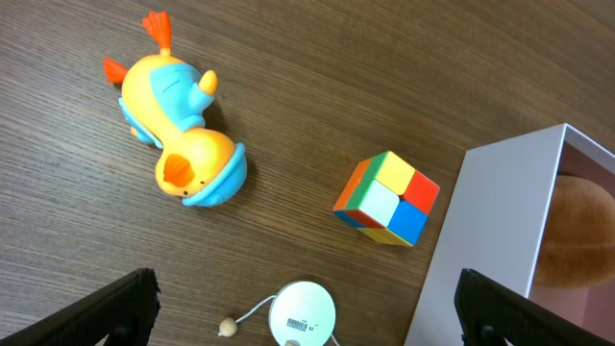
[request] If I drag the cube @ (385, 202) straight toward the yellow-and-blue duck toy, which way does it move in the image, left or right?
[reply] Left
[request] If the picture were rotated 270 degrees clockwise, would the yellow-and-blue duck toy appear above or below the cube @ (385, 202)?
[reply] Below
